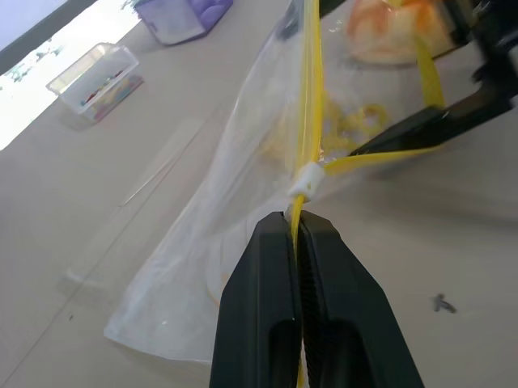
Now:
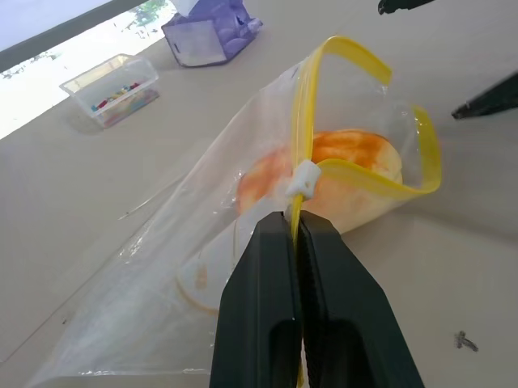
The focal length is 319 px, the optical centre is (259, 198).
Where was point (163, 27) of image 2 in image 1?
[136, 6]
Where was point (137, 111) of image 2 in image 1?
[124, 100]
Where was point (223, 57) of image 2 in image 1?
[202, 29]
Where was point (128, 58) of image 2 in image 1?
[108, 46]
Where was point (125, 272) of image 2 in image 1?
[120, 264]
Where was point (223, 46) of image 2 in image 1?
[200, 17]
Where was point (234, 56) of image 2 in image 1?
[213, 26]
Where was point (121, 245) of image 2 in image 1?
[115, 238]
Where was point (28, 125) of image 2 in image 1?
[27, 129]
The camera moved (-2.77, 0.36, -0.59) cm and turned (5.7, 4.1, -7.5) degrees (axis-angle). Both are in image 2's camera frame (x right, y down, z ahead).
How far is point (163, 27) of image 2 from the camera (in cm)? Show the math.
Match in image 1: (136, 6)
Lens distortion: too large to triangulate
Depth by eye ≈ 42.2 cm
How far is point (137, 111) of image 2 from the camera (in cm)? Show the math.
Match in image 1: (124, 100)
Lens distortion: small
With the camera's turn undone = (124, 100) rotated by (-5.7, -4.1, 7.5) degrees = (113, 113)
Disparity in x = 113 - 137 = -24 px
Pixels from centre = 113 - 259 = -146 px
Depth = (focal length × move right - pixels from centre × move ahead) / disparity = (319 × (-2.77) - (-146) × (-0.59)) / (-24) = (-883.63 - 86.14) / (-24) = -969.77 / (-24) = 40.4 cm
